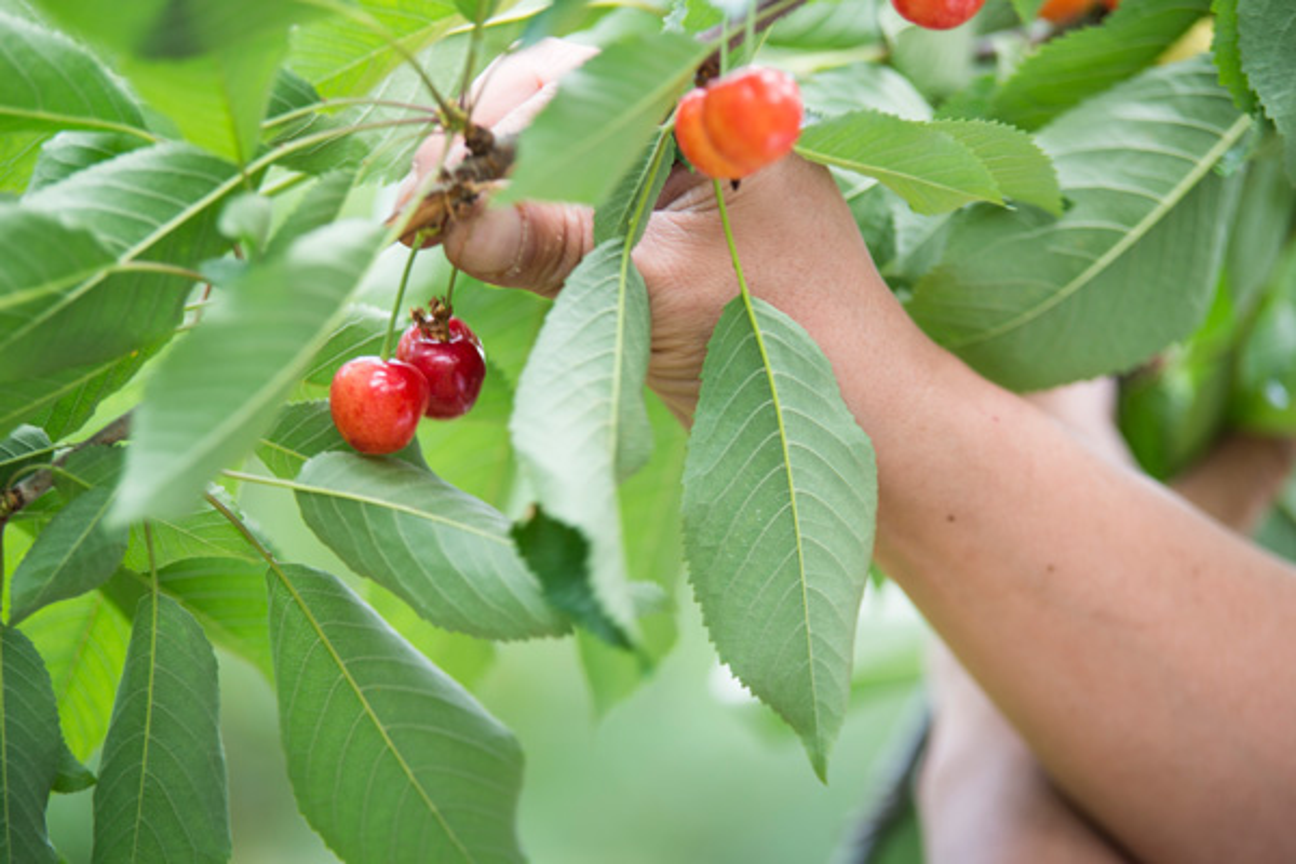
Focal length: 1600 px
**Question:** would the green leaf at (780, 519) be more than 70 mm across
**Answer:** nope

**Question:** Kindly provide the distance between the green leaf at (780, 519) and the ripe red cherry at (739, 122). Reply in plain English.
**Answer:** Around 86 mm.

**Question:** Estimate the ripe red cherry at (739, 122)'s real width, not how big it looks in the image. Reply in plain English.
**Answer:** It's about 25 mm across.

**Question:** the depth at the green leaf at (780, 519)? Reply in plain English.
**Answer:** I'd say 339 mm.

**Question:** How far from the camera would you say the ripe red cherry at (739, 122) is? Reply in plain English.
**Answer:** Its depth is about 303 mm.

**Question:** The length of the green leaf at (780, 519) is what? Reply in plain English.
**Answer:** It measures roughly 101 mm.

